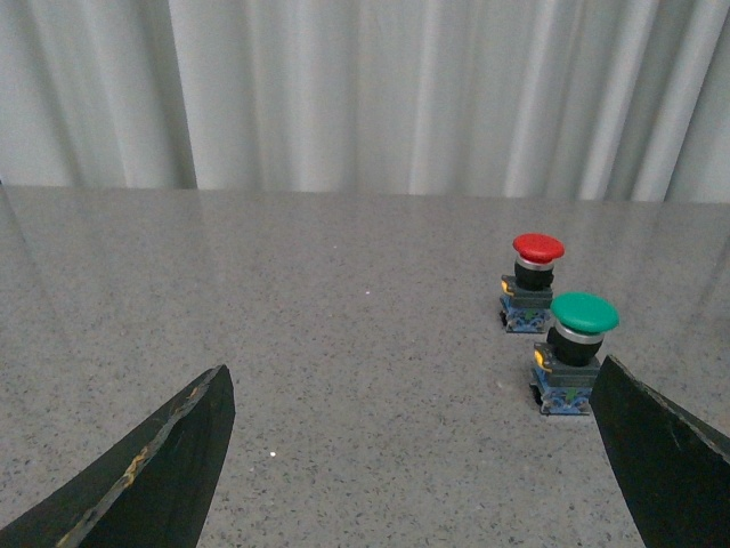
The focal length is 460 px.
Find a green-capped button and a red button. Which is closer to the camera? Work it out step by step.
Green-capped button: pixel (584, 313), depth ≈ 26.7 cm
Red button: pixel (536, 248), depth ≈ 34.2 cm
Comparison: 26.7 < 34.2
Closer: green-capped button
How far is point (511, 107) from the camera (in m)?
0.625
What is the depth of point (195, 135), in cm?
64.1
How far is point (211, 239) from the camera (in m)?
0.530
